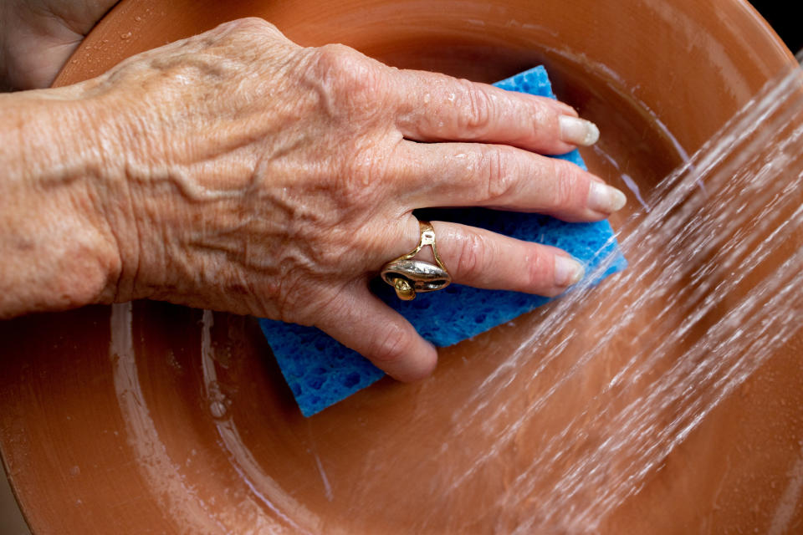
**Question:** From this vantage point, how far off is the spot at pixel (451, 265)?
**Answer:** Around 21.1 cm.

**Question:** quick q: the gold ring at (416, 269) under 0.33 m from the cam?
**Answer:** Yes.

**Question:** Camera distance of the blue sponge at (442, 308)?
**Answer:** I'd say 23.2 cm.

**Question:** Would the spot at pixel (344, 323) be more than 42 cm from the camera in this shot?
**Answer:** No.

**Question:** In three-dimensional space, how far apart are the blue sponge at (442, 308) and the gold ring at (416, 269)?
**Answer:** They're about 2.8 cm apart.

